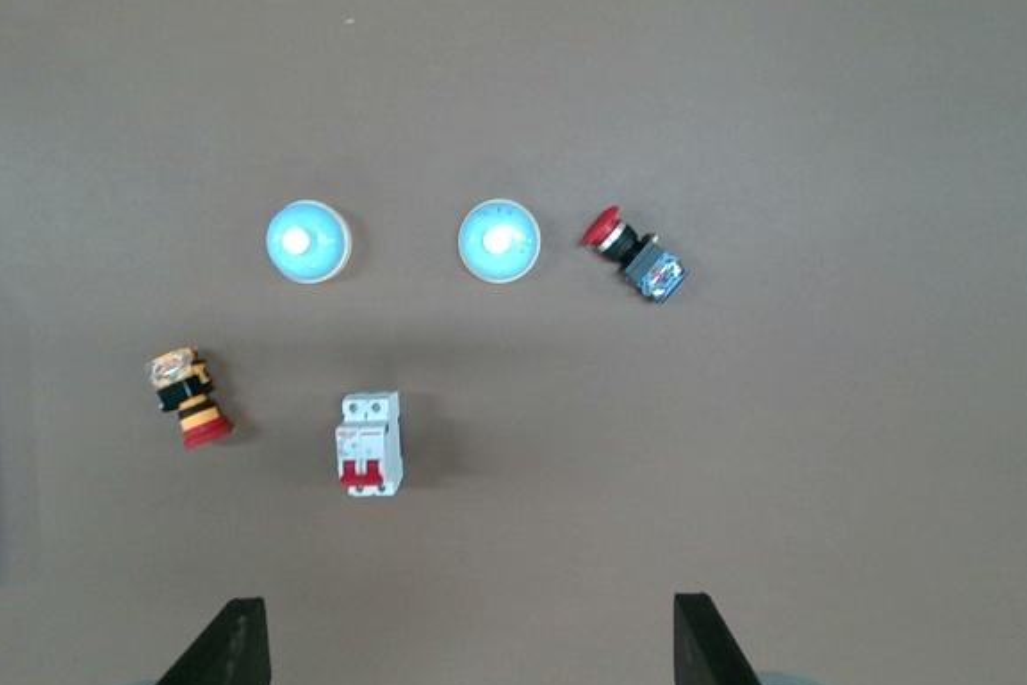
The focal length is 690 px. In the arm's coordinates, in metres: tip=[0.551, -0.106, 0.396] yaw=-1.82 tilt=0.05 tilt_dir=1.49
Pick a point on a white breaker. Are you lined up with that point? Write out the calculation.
White breaker: at (371, 464)
Where the gripper would land: (520, 368)
Offset right in the picture ≈ -0.107 m
Offset up in the picture ≈ -0.060 m
Picture right, in the arm's axes = (cos(yaw), sin(yaw)) = (cos(-1.82), sin(-1.82)) = (-0.247, -0.969)
Picture up, in the arm's axes = (-sin(yaw), cos(yaw)) = (0.969, -0.247)
Move = offset right * picture right + offset up * picture up = -0.107 * (-0.247, -0.969) + (-0.060) * (0.969, -0.247) = (-0.032, 0.119) m
New position = tip + move = (0.551, -0.106) + (-0.032, 0.119) = (0.519, 0.013) m
Length of the move = sqrt((-0.032)^2 + 0.119^2) = 0.123 m
Lined up (within 0.02 m)? 0.123 >= 0.02, so no
